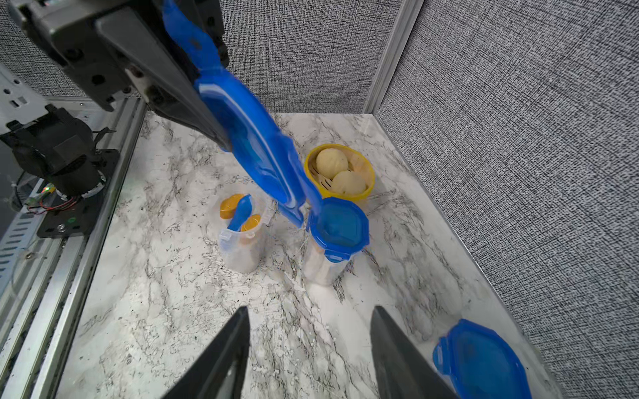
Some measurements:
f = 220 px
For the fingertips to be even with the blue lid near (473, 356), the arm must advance 84 millimetres.
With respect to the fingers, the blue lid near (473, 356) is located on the right.
